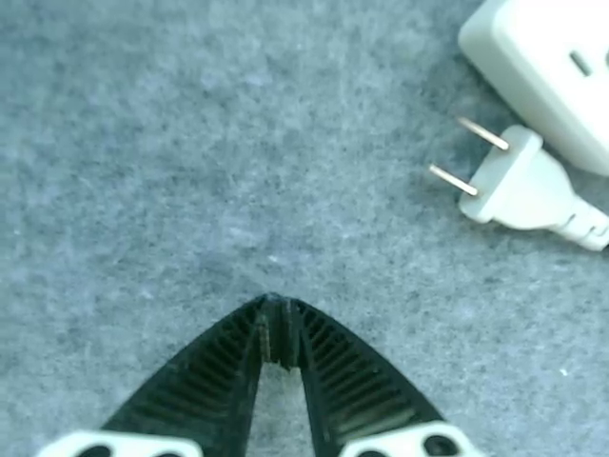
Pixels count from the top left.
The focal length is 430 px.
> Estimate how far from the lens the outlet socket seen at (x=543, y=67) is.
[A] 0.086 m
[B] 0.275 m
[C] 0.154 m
[A]
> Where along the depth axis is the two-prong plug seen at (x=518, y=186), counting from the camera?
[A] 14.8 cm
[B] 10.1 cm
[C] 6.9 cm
[B]
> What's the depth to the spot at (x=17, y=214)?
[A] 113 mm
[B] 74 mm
[A]
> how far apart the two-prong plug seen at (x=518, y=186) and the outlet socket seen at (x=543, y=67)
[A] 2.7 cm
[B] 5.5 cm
[A]
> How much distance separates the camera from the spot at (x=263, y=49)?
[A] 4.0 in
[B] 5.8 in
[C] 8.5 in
[A]
